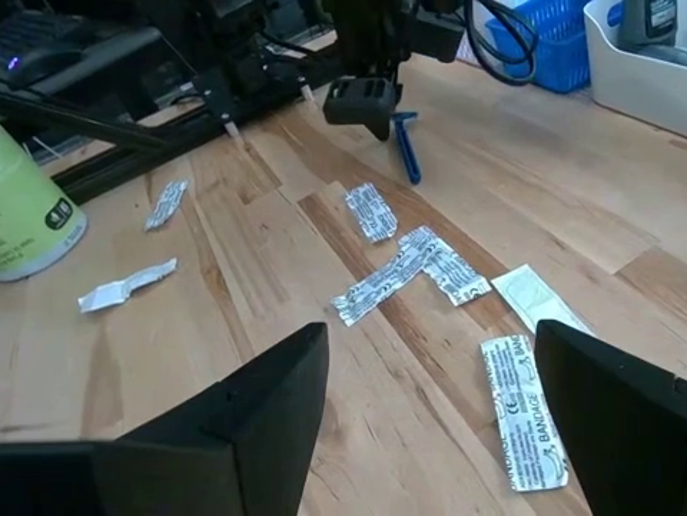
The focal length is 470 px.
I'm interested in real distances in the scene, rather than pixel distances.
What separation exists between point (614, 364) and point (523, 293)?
8.87 inches

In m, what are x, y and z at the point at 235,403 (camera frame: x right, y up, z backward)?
(-0.015, -0.021, -0.069)

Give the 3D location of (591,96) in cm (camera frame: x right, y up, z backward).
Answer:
(23.7, 15.4, -41.8)

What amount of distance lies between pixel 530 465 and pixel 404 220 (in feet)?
0.70

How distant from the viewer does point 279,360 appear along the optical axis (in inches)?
3.31

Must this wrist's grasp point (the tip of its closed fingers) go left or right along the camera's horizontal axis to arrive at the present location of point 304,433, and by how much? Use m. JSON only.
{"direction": "left", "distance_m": 0.030}

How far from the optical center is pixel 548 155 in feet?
1.24

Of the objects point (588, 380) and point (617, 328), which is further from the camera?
point (617, 328)

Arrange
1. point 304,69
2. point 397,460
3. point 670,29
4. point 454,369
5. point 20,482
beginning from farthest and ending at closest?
point 304,69 → point 670,29 → point 454,369 → point 397,460 → point 20,482

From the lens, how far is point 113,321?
407 millimetres

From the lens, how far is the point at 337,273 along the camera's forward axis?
0.36 meters

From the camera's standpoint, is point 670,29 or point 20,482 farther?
point 670,29

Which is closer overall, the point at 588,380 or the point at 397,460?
the point at 588,380

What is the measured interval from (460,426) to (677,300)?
0.483ft

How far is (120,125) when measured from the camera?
56.8cm

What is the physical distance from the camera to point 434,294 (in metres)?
0.31

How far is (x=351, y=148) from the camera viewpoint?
19.21 inches

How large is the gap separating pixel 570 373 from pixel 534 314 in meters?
0.20

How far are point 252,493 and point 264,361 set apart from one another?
2.4 centimetres

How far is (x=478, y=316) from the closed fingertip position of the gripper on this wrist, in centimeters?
19.4

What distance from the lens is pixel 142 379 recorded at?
0.35m

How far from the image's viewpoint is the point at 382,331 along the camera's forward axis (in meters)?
0.31

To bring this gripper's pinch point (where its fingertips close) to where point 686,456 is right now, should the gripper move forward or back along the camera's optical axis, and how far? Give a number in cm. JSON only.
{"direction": "back", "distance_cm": 5.2}

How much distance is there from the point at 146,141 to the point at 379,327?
0.42 meters

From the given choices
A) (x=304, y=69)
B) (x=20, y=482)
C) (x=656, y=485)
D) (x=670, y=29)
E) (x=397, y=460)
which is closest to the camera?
(x=20, y=482)

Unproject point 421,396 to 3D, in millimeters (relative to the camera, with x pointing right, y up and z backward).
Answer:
(45, -80, -265)

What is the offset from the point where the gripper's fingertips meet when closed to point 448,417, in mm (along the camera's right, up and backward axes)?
(35, -69, -143)
